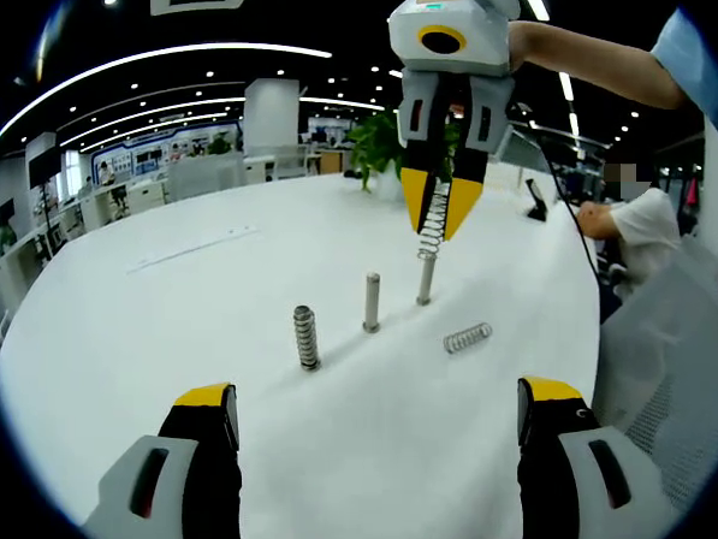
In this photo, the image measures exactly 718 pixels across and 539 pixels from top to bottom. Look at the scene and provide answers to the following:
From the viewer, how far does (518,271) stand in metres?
0.363

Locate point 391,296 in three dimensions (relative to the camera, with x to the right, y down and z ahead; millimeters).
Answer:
(38, 32, 300)

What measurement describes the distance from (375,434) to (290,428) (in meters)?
0.060

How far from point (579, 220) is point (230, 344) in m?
1.005

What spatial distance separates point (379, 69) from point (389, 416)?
5982 millimetres

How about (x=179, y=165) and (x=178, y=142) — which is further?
(x=178, y=142)

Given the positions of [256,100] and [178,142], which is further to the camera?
[178,142]

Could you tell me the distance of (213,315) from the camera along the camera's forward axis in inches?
9.91

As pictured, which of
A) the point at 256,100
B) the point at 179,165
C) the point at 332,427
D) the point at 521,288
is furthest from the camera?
the point at 256,100

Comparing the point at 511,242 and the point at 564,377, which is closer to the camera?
the point at 564,377

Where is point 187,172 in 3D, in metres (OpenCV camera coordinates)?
(-0.919, -0.504, 1.056)

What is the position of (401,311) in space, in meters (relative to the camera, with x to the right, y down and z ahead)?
(0.046, 0.046, 0.275)

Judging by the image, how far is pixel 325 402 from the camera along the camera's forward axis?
0.565 feet

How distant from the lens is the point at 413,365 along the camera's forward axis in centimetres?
20.6

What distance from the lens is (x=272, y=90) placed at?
4.156 metres

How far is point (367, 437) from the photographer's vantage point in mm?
147

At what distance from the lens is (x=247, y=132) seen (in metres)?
4.349

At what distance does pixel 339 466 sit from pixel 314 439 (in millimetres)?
26

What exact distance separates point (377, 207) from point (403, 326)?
46.2 cm

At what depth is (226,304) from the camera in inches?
10.66

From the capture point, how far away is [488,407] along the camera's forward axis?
160mm

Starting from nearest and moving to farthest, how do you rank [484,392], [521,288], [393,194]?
[484,392], [521,288], [393,194]

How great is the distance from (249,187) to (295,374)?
0.966 m
